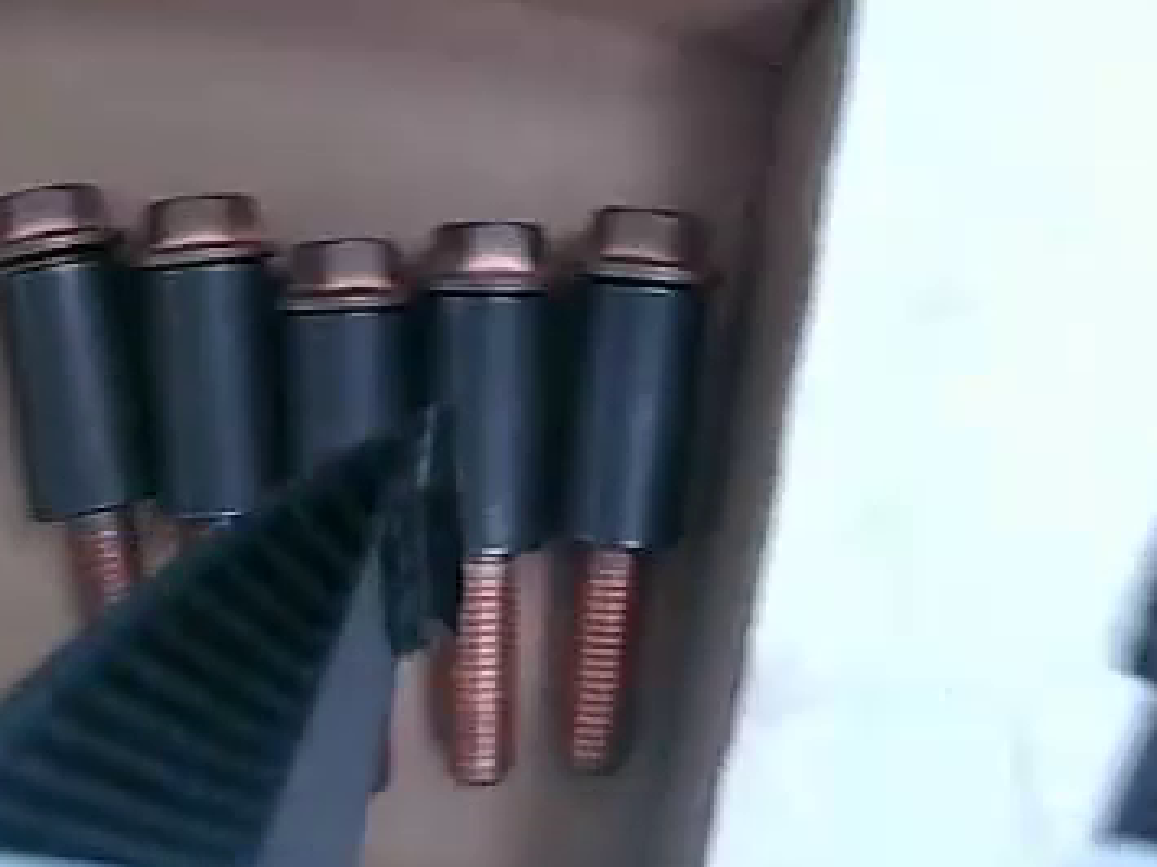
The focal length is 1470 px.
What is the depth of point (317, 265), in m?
0.194
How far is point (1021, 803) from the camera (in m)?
0.202
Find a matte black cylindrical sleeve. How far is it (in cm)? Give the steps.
Pixel: (640, 330)
Edges: (621, 545), (644, 285)
Size in pixels = √((644 - 621)² + (545 - 285)²) = 261 px
Actual size ≈ 3.4 cm
Depth = focal length × actual size / size in pixels = 1470 × 3.4 / 261 = 19.1 cm
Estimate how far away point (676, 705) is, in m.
0.202
